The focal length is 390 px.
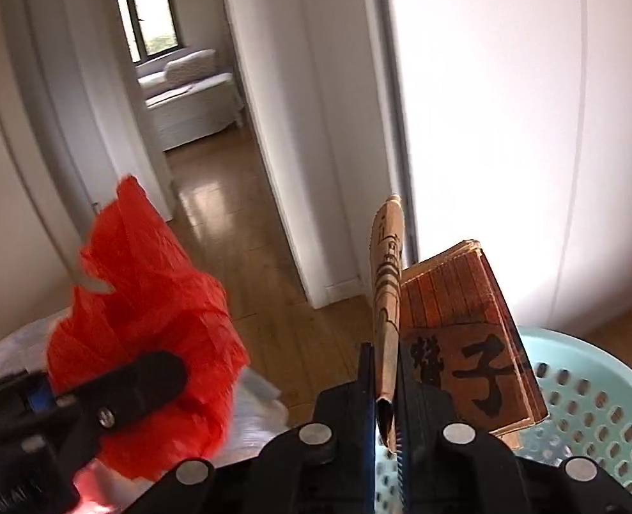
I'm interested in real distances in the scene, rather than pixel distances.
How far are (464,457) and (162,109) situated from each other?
393.5cm

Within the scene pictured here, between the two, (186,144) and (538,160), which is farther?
(186,144)

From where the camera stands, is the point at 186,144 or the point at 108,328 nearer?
the point at 108,328

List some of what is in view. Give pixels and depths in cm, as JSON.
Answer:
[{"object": "red packet", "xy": [90, 513], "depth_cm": 20.3}, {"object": "pale green perforated basket", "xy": [617, 423], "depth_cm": 22.9}, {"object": "wood-floored hallway", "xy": [221, 206], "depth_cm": 242.3}]

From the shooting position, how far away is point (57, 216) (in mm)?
1197

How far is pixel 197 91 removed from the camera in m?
3.42

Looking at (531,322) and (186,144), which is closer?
(531,322)

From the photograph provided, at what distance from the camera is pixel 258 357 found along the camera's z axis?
1.32 metres

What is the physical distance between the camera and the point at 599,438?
0.25 meters

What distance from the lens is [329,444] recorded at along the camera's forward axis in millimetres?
76

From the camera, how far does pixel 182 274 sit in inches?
6.14

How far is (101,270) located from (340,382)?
3.539ft

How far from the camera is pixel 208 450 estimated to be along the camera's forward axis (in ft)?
0.41

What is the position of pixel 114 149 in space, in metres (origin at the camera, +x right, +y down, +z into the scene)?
(-1.245, -0.639, 2.114)

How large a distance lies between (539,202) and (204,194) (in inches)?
92.67

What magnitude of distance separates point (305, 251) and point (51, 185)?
0.99m

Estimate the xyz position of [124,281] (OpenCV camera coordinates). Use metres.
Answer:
(-0.080, 0.010, 0.149)

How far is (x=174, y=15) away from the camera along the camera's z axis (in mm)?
4127
